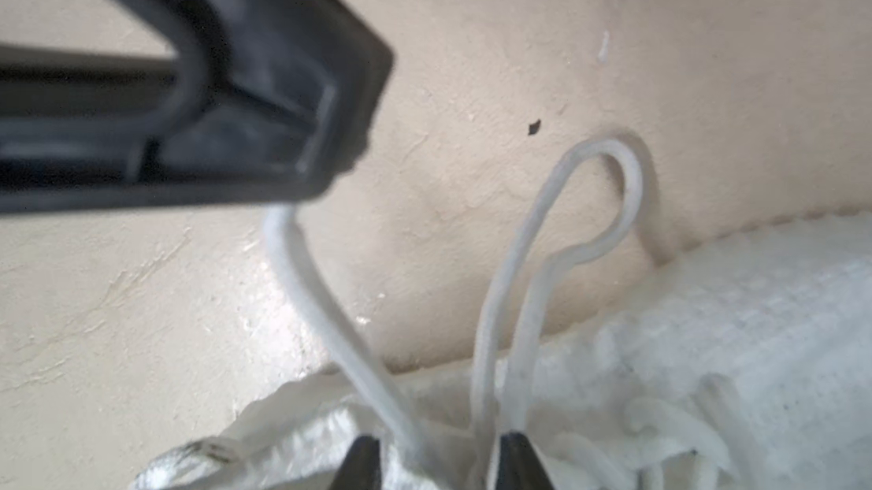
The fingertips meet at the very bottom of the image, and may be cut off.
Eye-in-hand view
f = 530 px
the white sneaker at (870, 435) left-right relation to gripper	right
